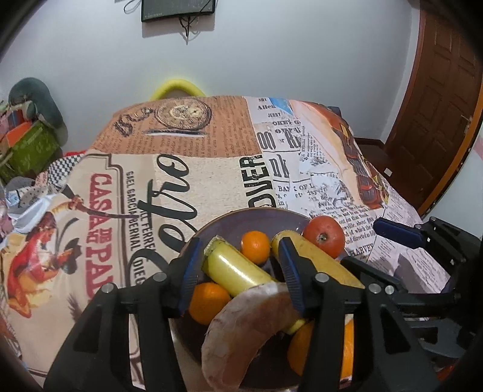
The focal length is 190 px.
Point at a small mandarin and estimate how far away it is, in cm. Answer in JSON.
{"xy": [255, 247], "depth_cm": 16.4}
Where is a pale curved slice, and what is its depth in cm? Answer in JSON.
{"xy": [251, 329], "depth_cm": 10.0}
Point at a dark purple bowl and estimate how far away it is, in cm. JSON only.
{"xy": [241, 219], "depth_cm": 20.0}
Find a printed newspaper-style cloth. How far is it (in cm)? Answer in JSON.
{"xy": [181, 181], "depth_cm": 27.0}
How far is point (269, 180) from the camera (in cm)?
27.9
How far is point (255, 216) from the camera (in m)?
0.205
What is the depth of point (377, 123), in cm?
148.3
